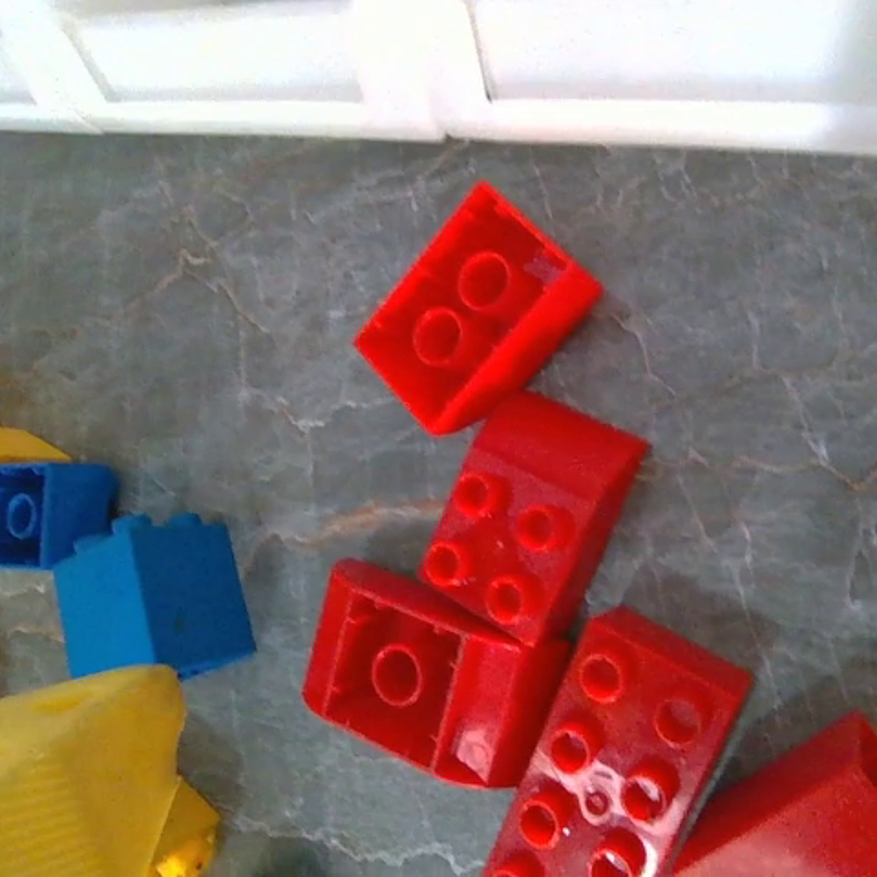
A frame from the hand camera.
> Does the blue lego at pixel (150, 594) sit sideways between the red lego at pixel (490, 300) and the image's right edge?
no
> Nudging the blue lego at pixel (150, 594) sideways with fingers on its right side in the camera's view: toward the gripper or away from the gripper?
away from the gripper
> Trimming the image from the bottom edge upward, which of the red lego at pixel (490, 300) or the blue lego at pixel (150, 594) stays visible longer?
the red lego
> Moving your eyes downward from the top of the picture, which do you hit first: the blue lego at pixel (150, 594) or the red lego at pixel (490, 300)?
the red lego
